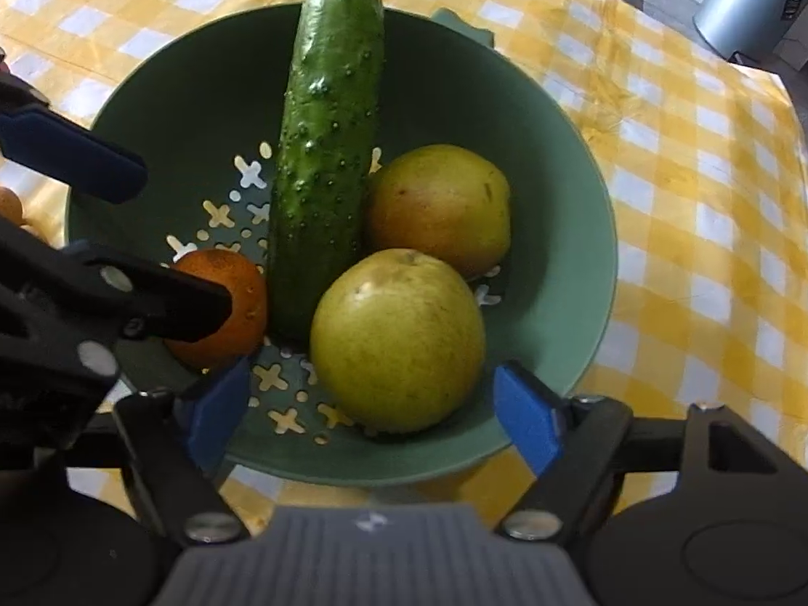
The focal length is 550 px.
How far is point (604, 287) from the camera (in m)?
0.178
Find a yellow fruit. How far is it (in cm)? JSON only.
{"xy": [396, 333], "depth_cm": 17.2}
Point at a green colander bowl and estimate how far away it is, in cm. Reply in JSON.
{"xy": [198, 110], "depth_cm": 22.3}
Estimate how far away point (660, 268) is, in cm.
27.3
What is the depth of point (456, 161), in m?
0.219
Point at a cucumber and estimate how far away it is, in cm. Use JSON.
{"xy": [336, 70], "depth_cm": 19.4}
